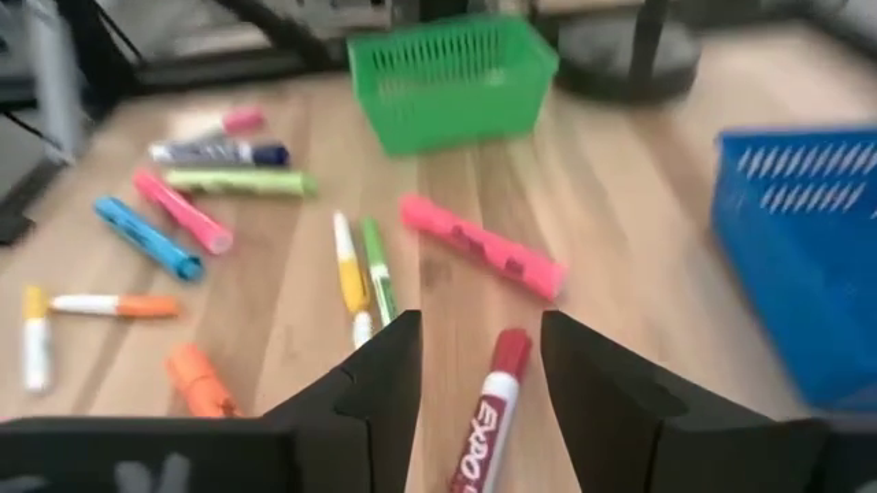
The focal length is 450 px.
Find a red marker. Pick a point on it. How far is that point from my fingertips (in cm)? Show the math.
Where the fingertips would meet: at (482, 323), depth ≈ 10.9 cm
Red marker: at (503, 397), depth ≈ 20.1 cm
Ahead = object depth − fingertip depth = 20.1 − 10.9 = 9.2 cm
Right of the fingertips ≈ 1.9 cm
Down from the fingertips ≈ 4.9 cm
Total distance = √(ahead² + right² + down²) = √(9.2² + 1.9² + 4.9²) = 10.6 cm
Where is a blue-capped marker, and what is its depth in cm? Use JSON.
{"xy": [169, 152], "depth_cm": 38.6}
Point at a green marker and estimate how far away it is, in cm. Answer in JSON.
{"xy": [266, 182], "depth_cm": 33.4}
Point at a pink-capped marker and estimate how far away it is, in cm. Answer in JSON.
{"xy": [208, 232], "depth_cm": 29.9}
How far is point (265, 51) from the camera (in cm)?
49.1
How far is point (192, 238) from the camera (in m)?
0.315
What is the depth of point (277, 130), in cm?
40.8
